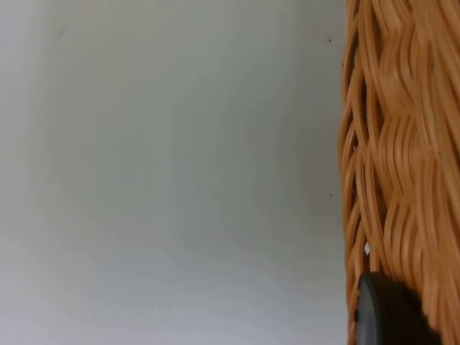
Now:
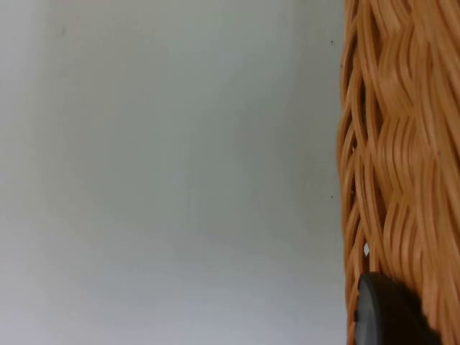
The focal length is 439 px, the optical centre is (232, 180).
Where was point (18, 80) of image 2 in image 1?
[17, 80]
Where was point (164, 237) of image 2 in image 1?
[164, 236]
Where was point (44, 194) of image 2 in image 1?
[45, 193]
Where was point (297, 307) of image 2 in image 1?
[297, 305]
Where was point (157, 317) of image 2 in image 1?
[158, 315]
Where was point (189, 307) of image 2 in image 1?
[189, 306]
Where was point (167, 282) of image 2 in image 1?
[167, 281]
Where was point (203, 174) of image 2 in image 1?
[202, 172]
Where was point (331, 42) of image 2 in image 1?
[330, 40]
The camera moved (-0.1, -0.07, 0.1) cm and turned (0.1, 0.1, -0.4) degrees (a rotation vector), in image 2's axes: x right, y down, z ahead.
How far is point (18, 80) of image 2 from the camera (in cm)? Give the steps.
In image 1: (17, 80)
Lens distortion: small
Without the rotation = (17, 80) rotated by (-0.1, -0.1, 0.4) degrees = (17, 79)
Disparity in x = 17 - 18 = -1 px, too small to triangulate
Depth ≈ 25.4 cm
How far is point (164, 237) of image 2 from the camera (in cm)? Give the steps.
In image 1: (164, 236)
Lens distortion: small
Without the rotation = (164, 236) rotated by (-0.1, -0.1, 0.4) degrees = (163, 236)
Disparity in x = 163 - 164 = -1 px, too small to triangulate
Depth ≈ 27.3 cm
